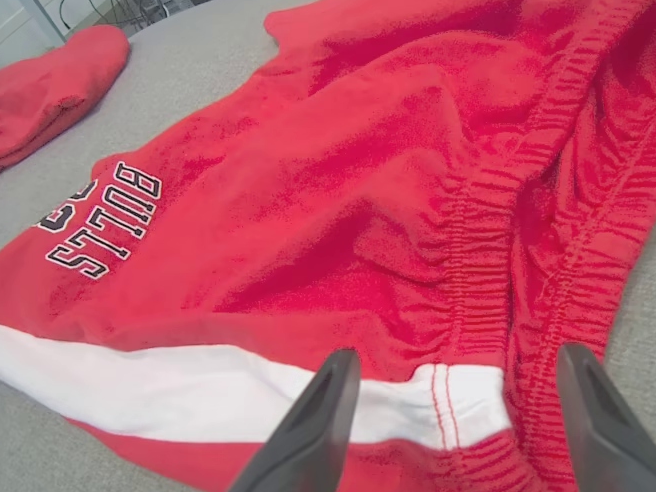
Q1. does the shorts at 373,177 exceed 25 centimetres in distance from the camera
Answer yes or no.
A1. No

Q2. How much distance lies between pixel 354,247 and the shorts at 373,177, point to point? Answer in a sentence.
A2. A straight line from pixel 354,247 to the shorts at 373,177 would be 2.5 centimetres long.

Q3. Checking: how far is pixel 494,9 from my camera right now? Answer in a sentence.
A3. The camera sees pixel 494,9 at a depth of 20.9 centimetres.

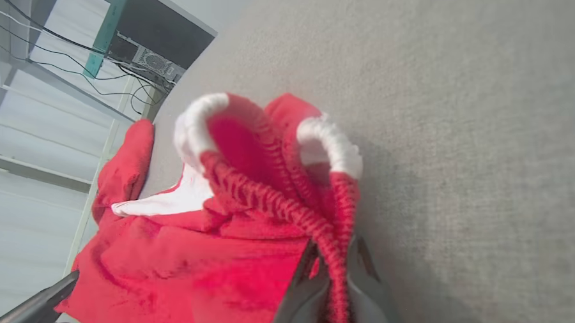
Q4. does pixel 517,277 exceed 3.6 centimetres in distance from the camera
Answer yes or no.
A4. Yes

Q5. How much distance lies between pixel 54,156 and pixel 128,48, point to point? Answer in a sentence.
A5. A straight line from pixel 54,156 to pixel 128,48 would be 104.8 centimetres long.

Q6. Checking: how far is pixel 20,189 from my camera right now? Answer in a sentence.
A6. The camera sees pixel 20,189 at a depth of 186.9 centimetres.

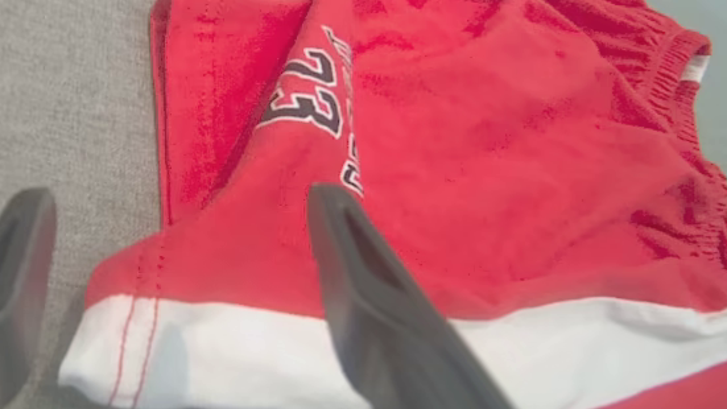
Q7. does the shorts at 470,156 exceed 40 centimetres in distance from the camera
Answer yes or no.
A7. No

Q8. How much distance lies between pixel 665,153 and the shorts at 470,156, point to point? Answer in a sentence.
A8. A straight line from pixel 665,153 to the shorts at 470,156 would be 9.6 centimetres long.

Q9. Checking: how far is pixel 505,356 from my camera right now? Answer in a sentence.
A9. The camera sees pixel 505,356 at a depth of 22.7 centimetres.

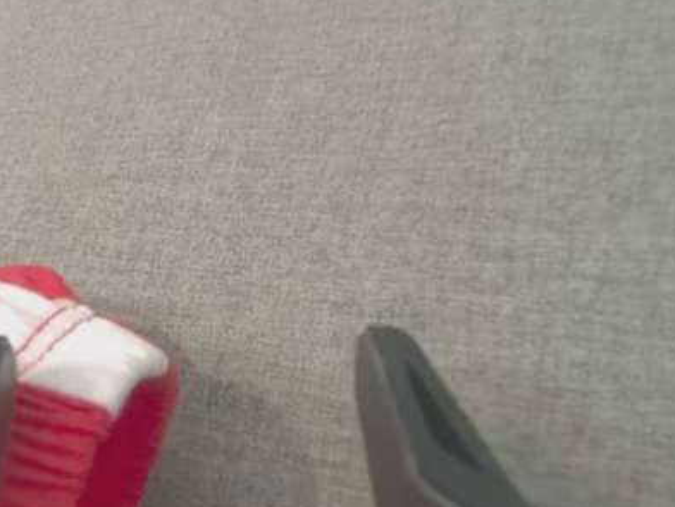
Q10. does pixel 264,126 exceed 30 centimetres in distance from the camera
Answer yes or no.
A10. No

Q11. How much distance lies between pixel 309,381 and pixel 407,445, point to point? Answer in a sentence.
A11. A straight line from pixel 309,381 to pixel 407,445 would be 6.6 centimetres long.

Q12. Checking: how far is pixel 472,394 from my camera right now? Answer in a sentence.
A12. The camera sees pixel 472,394 at a depth of 14.4 centimetres.

